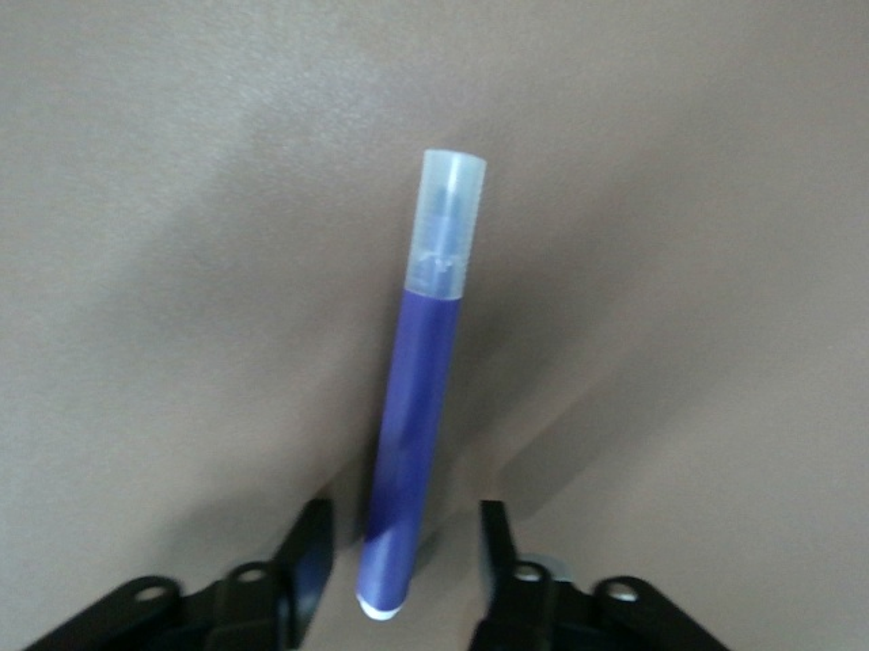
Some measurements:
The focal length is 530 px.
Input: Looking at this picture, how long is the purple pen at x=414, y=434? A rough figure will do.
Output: 13 cm
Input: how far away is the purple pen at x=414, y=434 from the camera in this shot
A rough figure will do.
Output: 14 cm
